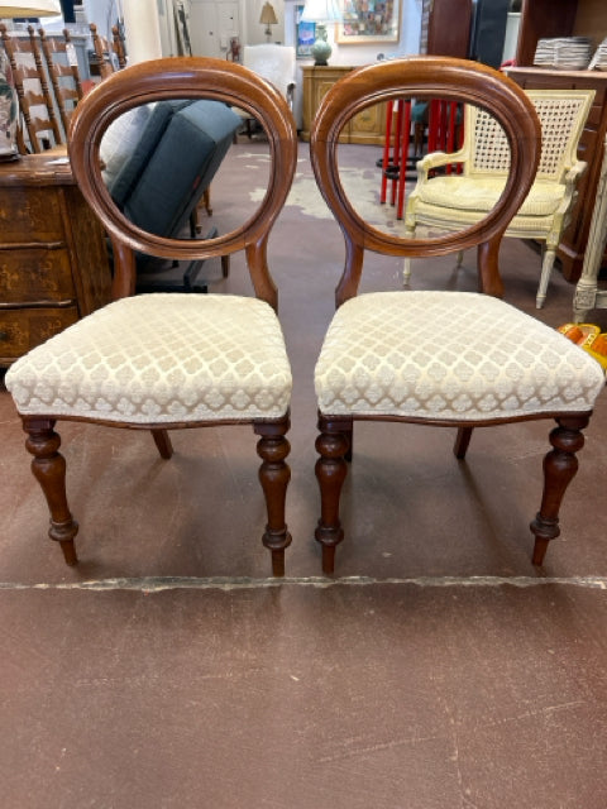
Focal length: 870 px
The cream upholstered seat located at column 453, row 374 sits 1.5 meters from the camera.
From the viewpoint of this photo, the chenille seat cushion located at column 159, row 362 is 1.5 meters away.
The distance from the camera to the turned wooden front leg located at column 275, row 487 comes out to 1.5 meters.
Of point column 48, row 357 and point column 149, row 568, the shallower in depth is point column 48, row 357.
